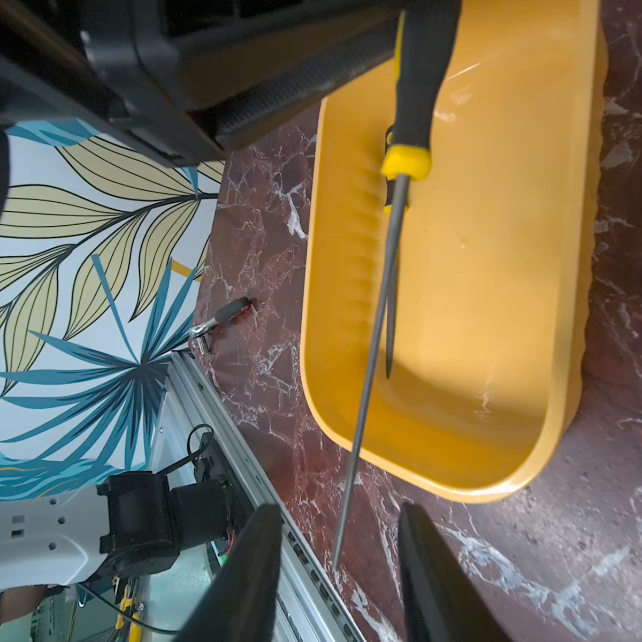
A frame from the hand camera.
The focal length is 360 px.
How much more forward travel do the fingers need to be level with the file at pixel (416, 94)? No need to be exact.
around 5 cm
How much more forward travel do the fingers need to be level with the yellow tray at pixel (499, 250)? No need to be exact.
around 15 cm
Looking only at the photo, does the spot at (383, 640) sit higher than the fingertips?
no
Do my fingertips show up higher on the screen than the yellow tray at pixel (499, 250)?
no
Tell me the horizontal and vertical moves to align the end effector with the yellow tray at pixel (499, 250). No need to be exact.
right: 9 cm / up: 3 cm
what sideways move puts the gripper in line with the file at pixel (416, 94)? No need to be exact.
right: 2 cm
